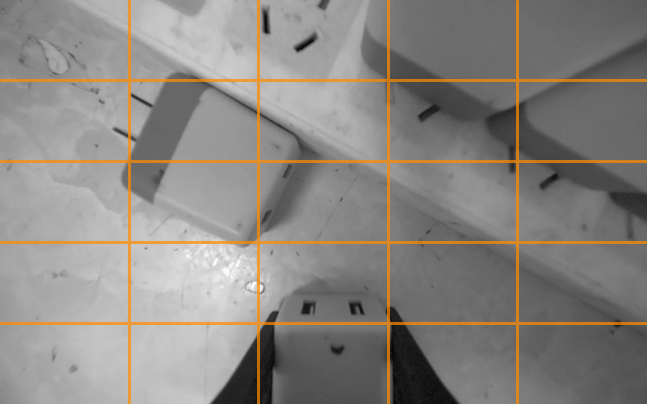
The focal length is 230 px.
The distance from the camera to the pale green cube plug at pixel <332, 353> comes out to 2.9 inches.
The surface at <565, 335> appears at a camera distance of 3.9 inches.
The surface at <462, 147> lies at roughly 2.7 inches from the camera.
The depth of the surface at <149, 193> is 2.8 inches.
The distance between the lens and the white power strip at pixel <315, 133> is 2.7 inches.
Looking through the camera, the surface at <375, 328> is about 2.9 inches away.
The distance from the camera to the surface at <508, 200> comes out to 2.7 inches.
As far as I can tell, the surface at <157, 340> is 3.9 inches from the camera.
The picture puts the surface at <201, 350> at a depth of 3.9 inches.
